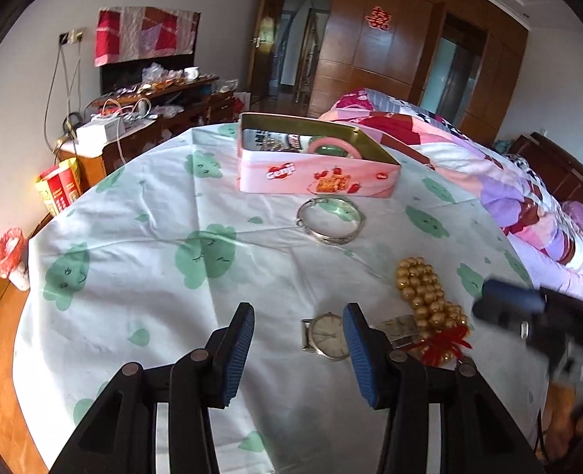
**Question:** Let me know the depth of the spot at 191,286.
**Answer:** 15.2 centimeters

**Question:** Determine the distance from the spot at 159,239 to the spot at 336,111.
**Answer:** 107.9 centimeters

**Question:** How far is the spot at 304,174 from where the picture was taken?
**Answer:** 25.1 centimeters

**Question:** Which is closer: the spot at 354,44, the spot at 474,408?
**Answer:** the spot at 474,408

